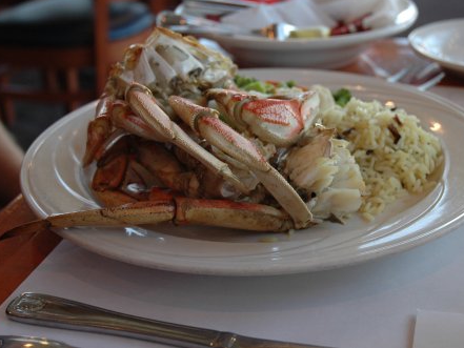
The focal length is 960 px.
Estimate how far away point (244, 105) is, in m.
0.644
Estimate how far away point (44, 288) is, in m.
0.608
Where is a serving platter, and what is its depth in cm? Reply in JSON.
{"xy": [278, 249], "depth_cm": 59.8}
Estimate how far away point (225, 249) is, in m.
0.602
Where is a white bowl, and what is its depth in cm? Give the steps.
Location: (311, 47)
Edges: (221, 45), (417, 16)
Size in the image = √((417 - 221)² + (45 - 16)²) = 198 px
Physical size ≈ 18.7 cm
Distance from the camera = focal length × physical size / size in the image = 960 × 18.7 / 198 = 90.7 cm
